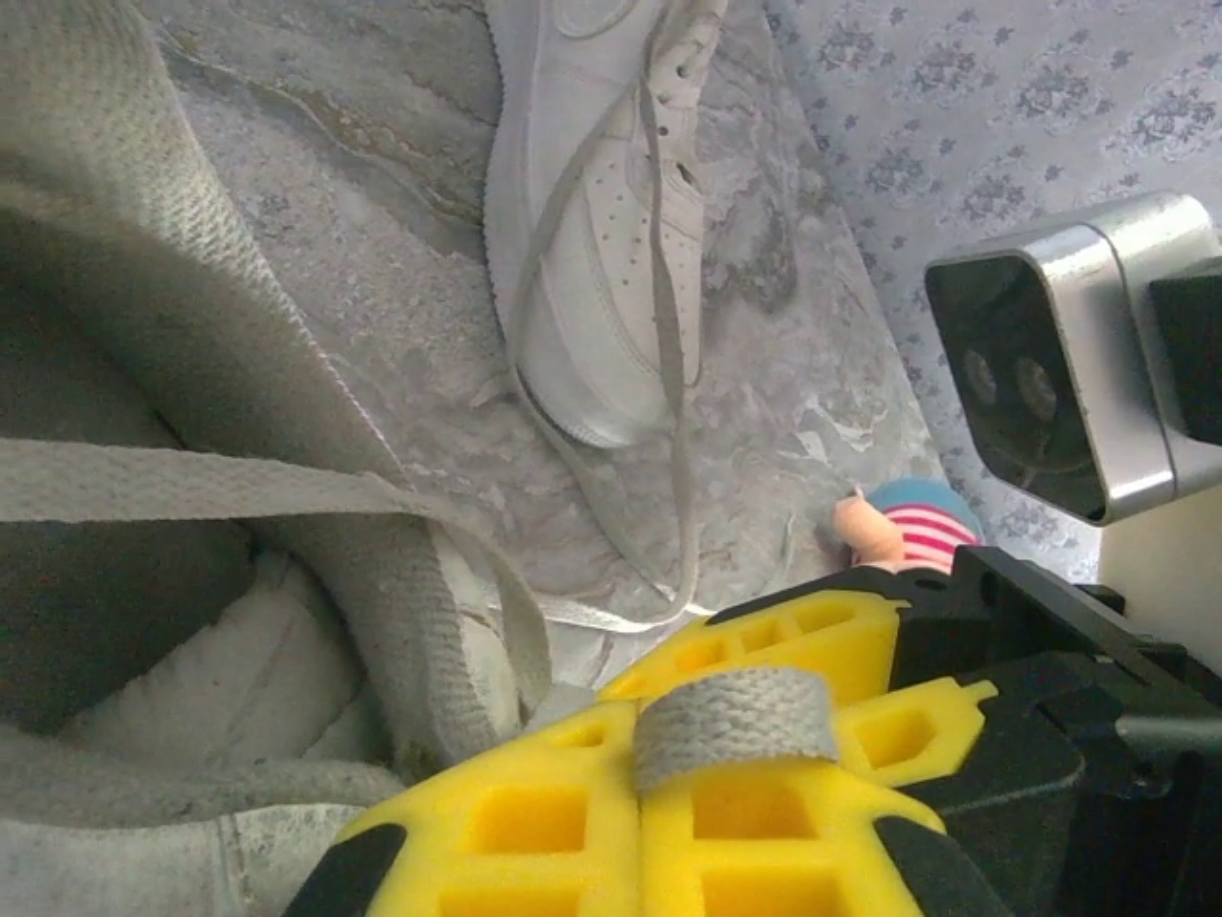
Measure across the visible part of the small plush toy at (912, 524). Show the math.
Actual size ≈ 8.8 cm
Edge pixels: (834, 519), (981, 529)
Size in the image = √((981 − 834)² + (529 − 519)²) = 147 px
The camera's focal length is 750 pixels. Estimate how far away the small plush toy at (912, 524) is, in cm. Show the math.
Depth = focal length × actual size / size in the image = 750 × 8.8 / 147 = 44.9 cm
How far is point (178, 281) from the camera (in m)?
0.098
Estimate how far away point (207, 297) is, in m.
0.101
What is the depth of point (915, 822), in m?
0.062
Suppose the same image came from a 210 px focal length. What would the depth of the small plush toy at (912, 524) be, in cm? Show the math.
Depth = focal length × actual size / size in the image = 210 × 8.8 / 147 = 12.6 cm
